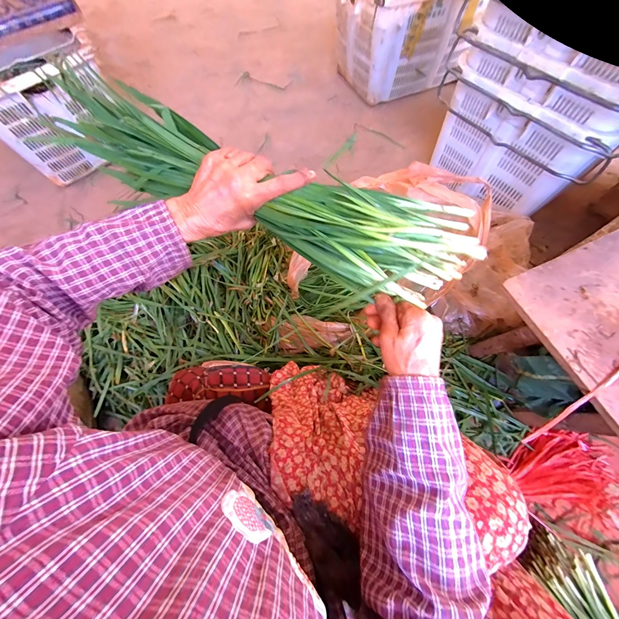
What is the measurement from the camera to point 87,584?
129mm

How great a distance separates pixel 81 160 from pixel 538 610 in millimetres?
1812

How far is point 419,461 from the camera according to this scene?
235 mm

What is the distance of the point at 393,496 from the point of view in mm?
252

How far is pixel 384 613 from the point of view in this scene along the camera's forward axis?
216mm

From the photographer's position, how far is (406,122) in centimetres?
118.1

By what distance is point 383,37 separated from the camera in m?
1.050

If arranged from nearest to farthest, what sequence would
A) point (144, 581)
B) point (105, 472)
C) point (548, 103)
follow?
1. point (144, 581)
2. point (105, 472)
3. point (548, 103)

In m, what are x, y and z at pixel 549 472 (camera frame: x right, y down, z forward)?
(0.580, 0.394, 0.634)

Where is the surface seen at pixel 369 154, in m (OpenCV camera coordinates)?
(0.283, -0.737, 1.247)

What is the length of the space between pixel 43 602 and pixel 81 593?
0.044 ft

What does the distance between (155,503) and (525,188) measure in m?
1.143

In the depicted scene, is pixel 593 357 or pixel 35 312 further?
pixel 593 357

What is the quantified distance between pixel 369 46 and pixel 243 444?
1.509 m

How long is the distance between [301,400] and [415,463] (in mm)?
282

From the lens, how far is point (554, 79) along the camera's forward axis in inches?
24.01

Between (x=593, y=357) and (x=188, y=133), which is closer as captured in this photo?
(x=188, y=133)

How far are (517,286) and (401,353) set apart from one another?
309mm

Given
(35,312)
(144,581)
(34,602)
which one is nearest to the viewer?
(34,602)

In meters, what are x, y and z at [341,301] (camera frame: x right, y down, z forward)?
(0.092, -0.024, 0.765)

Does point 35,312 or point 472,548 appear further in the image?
point 35,312

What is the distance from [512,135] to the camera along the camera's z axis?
76.0cm

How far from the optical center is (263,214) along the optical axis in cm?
31.6
